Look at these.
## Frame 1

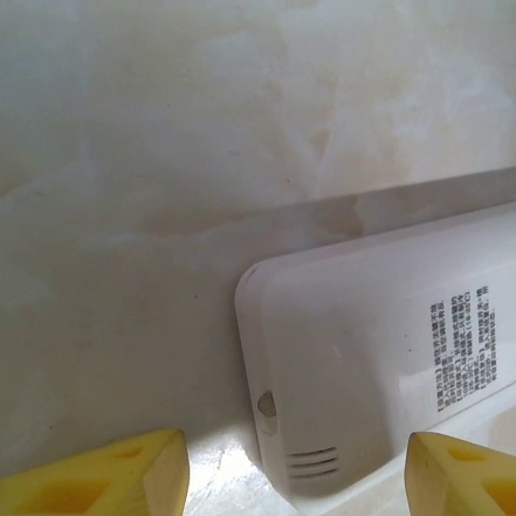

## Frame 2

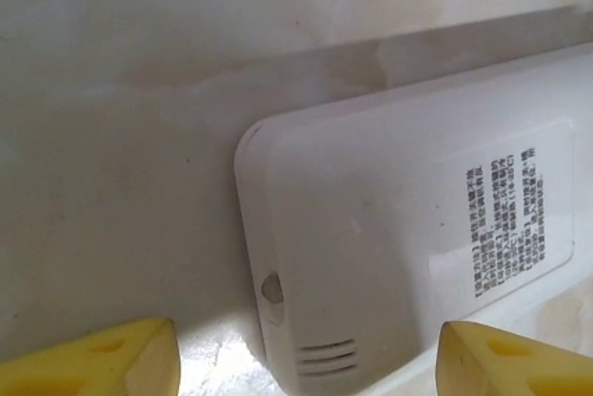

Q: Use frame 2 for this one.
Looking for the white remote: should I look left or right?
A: right
